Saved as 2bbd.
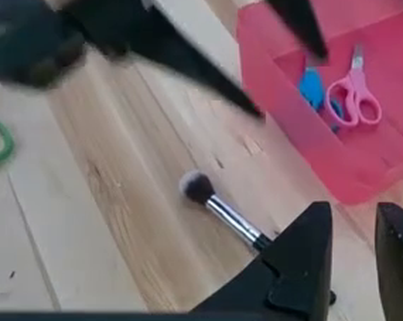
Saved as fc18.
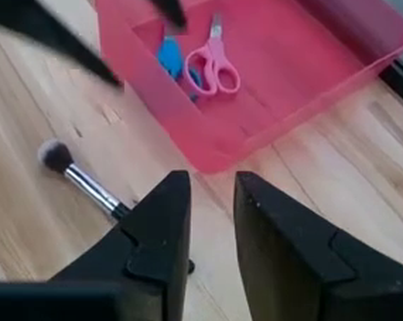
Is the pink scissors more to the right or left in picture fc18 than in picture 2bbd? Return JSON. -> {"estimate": "left"}
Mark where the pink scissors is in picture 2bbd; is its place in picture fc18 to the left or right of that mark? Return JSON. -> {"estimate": "left"}
